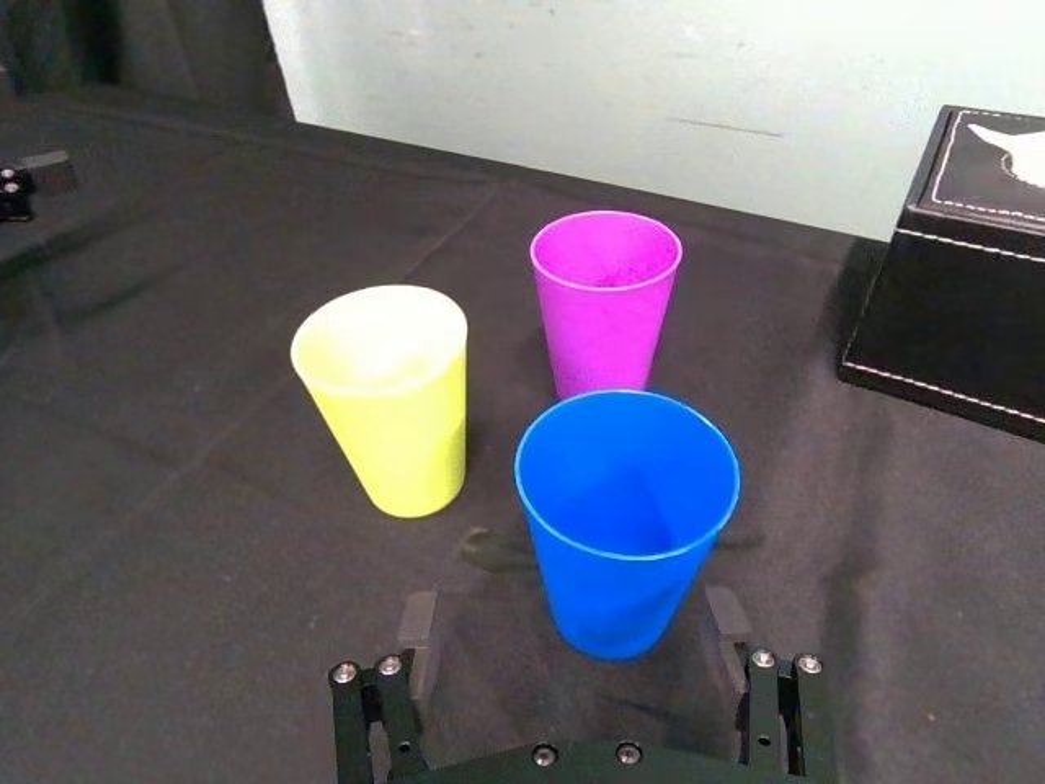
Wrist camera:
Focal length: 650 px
check: width of the yellow-green cup < 110 millimeters? -> yep
From end to end, how long is the yellow-green cup, in millimeters? A rough figure will do. -> 90 millimeters
